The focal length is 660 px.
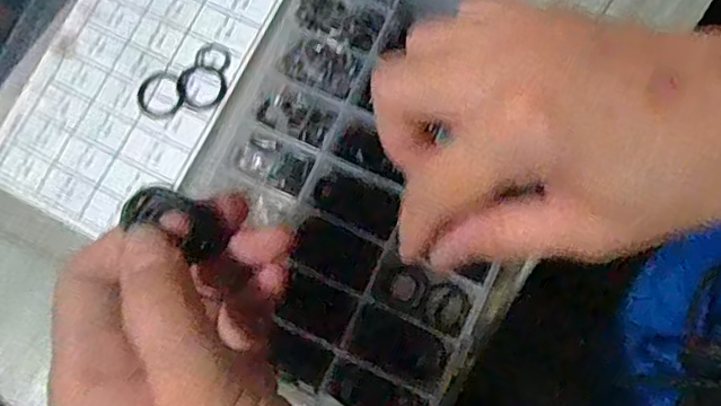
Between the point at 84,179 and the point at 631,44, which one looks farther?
the point at 84,179

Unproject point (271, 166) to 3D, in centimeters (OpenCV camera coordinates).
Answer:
(-3.8, -1.6, 28.5)

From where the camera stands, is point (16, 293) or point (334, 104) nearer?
point (334, 104)

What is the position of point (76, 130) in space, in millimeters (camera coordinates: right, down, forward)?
(-140, -36, 327)

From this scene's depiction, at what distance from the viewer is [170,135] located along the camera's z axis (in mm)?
320

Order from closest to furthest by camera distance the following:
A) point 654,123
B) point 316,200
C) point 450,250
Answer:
point 654,123
point 450,250
point 316,200

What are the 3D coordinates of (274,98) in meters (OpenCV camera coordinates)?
(-0.038, -0.046, 0.293)

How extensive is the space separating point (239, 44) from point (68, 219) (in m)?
0.118

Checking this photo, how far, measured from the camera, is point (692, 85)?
0.591 feet

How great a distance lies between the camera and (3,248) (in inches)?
12.73

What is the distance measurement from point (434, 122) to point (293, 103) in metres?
0.098

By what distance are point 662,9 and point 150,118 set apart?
25.2cm

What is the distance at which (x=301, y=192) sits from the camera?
0.922 feet

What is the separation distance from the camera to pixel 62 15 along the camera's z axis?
343mm

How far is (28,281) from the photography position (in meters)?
0.318

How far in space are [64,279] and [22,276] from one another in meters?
0.145

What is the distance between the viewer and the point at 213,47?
1.068 ft

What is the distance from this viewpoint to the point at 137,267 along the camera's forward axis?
18.0cm

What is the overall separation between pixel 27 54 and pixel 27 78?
0.040 ft

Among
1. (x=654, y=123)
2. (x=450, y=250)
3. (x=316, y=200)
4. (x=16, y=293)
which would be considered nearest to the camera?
(x=654, y=123)

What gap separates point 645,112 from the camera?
0.584ft

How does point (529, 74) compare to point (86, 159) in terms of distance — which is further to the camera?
point (86, 159)

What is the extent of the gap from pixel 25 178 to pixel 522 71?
0.834ft
